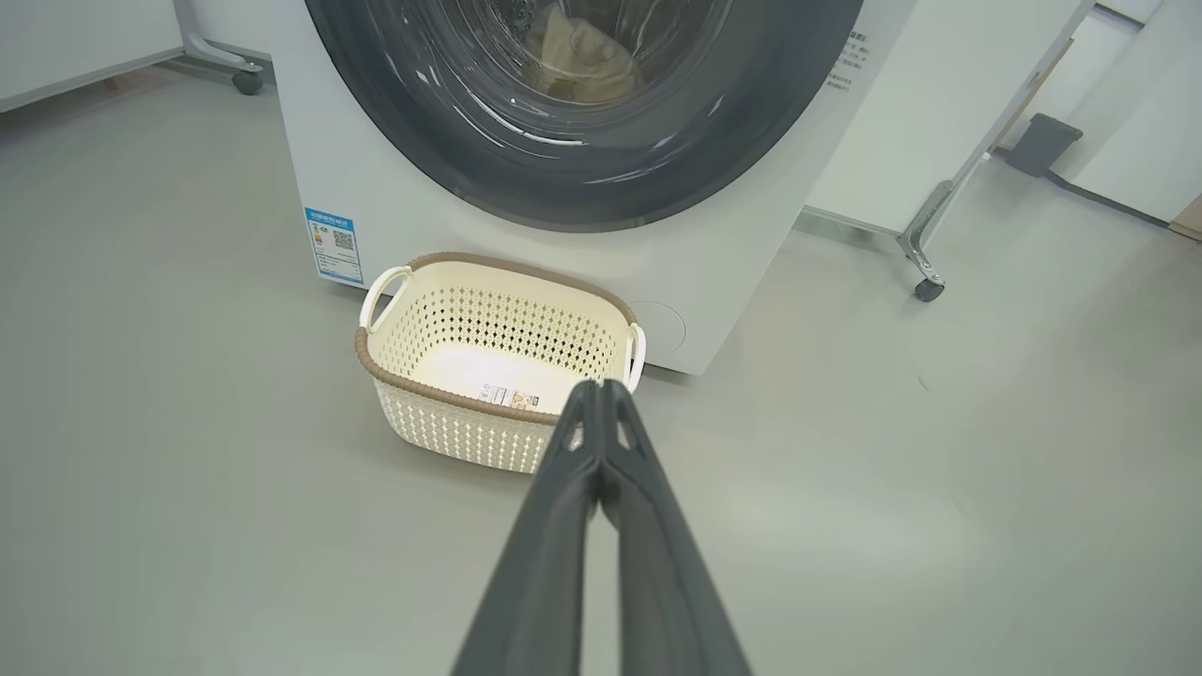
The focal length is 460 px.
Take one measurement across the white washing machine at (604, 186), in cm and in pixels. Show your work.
Physical size ≈ 58.8 cm
Opposite edges: (299, 186), (810, 186)
Size in pixels = 810 − 299 = 511 px
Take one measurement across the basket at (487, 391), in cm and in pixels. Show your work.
Physical size ≈ 24.4 cm
Opposite edges: (469, 461), (521, 265)
Size in pixels = √((521 − 469)² + (461 − 265)²) = 203 px
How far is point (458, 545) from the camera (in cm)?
45.2
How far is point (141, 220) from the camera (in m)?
0.695
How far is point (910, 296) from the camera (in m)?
1.079
